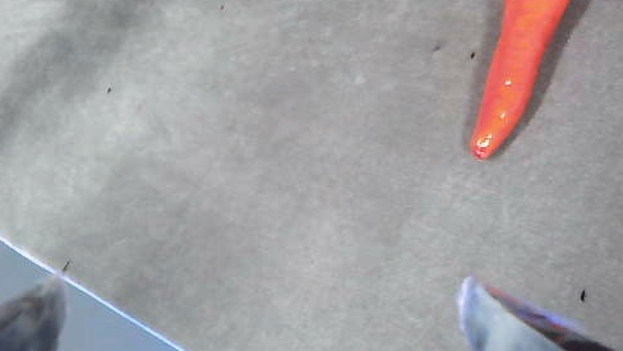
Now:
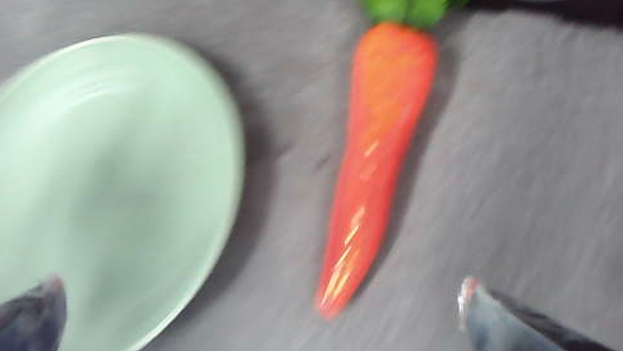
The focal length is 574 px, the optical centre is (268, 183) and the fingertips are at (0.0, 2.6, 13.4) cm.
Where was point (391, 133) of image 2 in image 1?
[540, 22]
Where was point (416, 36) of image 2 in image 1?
out of view
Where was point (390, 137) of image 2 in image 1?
[539, 25]
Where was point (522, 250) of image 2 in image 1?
out of view
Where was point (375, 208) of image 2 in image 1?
[523, 82]
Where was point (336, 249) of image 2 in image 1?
[488, 110]
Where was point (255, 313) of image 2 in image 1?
[413, 163]
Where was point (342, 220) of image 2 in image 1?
[494, 89]
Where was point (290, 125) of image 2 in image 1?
[445, 28]
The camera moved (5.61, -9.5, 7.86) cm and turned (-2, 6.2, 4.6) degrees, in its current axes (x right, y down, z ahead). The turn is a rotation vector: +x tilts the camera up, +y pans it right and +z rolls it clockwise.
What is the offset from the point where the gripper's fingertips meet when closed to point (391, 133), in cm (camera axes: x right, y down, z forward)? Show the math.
Match in image 1: (540, 22)
Lens distortion: small
With the camera's turn undone = (540, 22) rotated by (2, -6.2, -4.6) degrees = (456, -11)
Parallax in y = -11 − 133 = -144 px
Pixels from centre = -11 − 183 = -194 px
Depth = (focal length × move down − pixels from centre × move ahead) / parallax = (574 × (-9.5) − (-194) × 7.86) / (-144) = (-5453 − (-1524.84)) / (-144) = -3928.16 / (-144) = 27.3 cm
Right of the camera = (x − centre x) × depth / focal length = (391 − 268) × 27.3 / 574 = 5.9 cm
Down from the camera = (y − centre y) × depth / focal length = (133 − 183) × 27.3 / 574 = -2.4 cm
From the fingertips = (right, down, depth) − fingertips = (5.9, -2.4, 27.3) − (0.0, 2.6, 13.4) = (5.9, -5.0, 13.9) cm
Would the fingertips close on that exact spot? no
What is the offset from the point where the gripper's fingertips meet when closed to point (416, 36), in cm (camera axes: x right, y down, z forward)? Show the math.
Match in image 1: out of view, so can't triangulate
Depth by eye ≈ 27.9 cm
Right of the camera = (x − centre x) × depth / focal length = (416 − 268) × 27.9 / 574 = 7.2 cm
Down from the camera = (y − centre y) × depth / focal length = (36 − 183) × 27.9 / 574 = -7.1 cm
From the fingertips = (right, down, depth) − fingertips = (7.2, -7.1, 27.9) − (0.0, 2.6, 13.4) = (7.2, -9.7, 14.5) cm
Would the fingertips close on that exact spot? no
